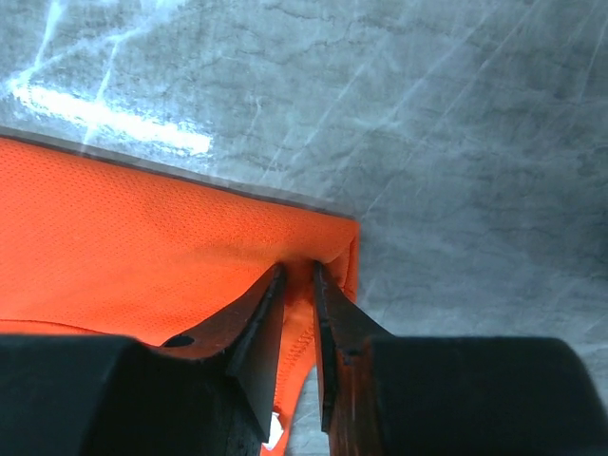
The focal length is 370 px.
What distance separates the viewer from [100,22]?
112mm

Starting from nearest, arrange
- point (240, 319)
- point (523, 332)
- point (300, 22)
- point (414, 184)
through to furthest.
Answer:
point (240, 319)
point (300, 22)
point (414, 184)
point (523, 332)

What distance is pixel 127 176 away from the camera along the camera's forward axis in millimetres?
134

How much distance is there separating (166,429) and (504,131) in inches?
4.91

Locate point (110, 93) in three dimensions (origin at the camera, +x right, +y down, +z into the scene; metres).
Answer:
(-0.066, -0.044, 0.122)

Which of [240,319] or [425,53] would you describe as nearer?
[240,319]

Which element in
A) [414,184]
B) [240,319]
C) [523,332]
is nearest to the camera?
[240,319]

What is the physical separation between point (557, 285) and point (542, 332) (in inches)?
1.01

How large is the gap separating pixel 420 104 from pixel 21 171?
5.57 inches

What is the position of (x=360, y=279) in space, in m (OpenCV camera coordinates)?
(0.020, 0.022, 0.153)

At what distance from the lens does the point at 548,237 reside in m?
0.14

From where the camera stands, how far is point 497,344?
34mm

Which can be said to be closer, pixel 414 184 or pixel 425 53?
pixel 425 53

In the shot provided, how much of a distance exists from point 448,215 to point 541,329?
0.07 meters

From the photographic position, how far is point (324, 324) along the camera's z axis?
0.09m

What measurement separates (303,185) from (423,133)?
0.146ft

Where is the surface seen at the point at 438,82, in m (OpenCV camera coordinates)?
(0.039, -0.045, 0.115)

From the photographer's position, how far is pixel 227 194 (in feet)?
0.45

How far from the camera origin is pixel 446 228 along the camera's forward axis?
14.0cm

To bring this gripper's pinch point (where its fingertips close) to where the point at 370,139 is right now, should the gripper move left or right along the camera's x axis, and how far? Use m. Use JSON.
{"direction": "right", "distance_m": 0.025}

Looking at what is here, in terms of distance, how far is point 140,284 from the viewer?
0.15 m

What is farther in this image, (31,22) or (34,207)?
(34,207)

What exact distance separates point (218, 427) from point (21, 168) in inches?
4.99

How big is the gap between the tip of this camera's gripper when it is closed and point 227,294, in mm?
33

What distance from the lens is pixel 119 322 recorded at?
0.17 metres

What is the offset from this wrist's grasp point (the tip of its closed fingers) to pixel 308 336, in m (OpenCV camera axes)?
(0.004, 0.031, 0.018)

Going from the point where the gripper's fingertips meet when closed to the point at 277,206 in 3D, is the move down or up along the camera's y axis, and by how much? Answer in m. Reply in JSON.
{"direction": "up", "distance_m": 0.026}
